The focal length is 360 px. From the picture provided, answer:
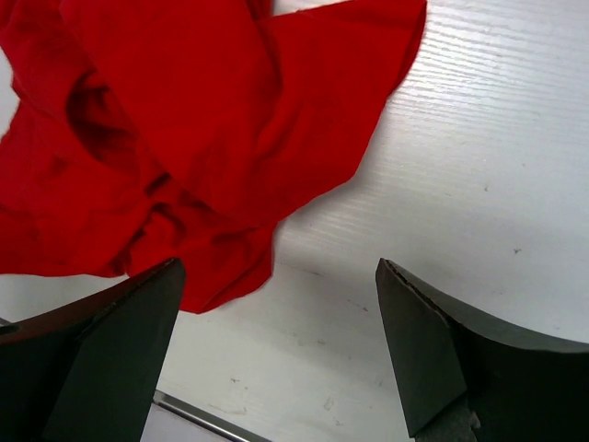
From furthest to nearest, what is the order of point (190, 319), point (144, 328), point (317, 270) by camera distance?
1. point (190, 319)
2. point (317, 270)
3. point (144, 328)

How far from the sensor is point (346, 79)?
182 mm

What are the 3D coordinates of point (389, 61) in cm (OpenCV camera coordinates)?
(5.1, -8.8, 19.1)

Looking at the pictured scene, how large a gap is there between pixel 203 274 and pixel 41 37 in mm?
149

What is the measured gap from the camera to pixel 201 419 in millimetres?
311

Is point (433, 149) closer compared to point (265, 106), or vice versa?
point (265, 106)

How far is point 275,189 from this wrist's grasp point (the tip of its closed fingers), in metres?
0.042

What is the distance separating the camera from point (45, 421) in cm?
7.0

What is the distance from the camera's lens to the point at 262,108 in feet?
0.501

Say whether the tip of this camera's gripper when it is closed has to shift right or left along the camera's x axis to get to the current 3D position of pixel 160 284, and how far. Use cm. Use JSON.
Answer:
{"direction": "left", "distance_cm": 4.0}

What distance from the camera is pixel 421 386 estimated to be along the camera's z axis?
0.099 meters

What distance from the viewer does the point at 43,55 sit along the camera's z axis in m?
0.175

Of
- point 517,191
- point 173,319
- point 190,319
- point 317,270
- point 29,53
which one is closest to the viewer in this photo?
point 173,319

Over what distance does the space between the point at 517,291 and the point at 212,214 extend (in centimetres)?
18.8

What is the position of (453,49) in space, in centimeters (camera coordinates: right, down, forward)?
(8.6, -9.6, 19.4)

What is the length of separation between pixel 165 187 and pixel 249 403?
19.6 cm

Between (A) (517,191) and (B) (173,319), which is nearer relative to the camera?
(B) (173,319)

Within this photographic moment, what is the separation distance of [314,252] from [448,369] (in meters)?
0.166

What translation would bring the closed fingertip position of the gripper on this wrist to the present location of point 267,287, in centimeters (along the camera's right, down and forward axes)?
(-1.4, 2.8, 11.4)

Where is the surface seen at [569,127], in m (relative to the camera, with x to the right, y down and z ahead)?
(0.144, -0.052, 0.186)

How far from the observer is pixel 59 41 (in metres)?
0.176

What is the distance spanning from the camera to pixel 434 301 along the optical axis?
9.8cm

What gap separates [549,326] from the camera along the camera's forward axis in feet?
0.693

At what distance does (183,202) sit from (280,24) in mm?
106

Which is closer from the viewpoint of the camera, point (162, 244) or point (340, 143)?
point (340, 143)

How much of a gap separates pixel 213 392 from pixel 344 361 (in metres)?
0.121

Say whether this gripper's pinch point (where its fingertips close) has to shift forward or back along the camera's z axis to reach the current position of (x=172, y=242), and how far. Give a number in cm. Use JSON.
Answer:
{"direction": "forward", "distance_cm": 6.6}
